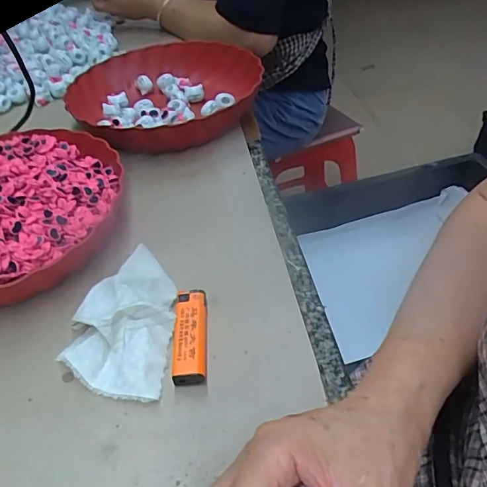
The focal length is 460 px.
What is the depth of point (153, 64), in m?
0.57
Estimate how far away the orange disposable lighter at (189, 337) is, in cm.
35.2
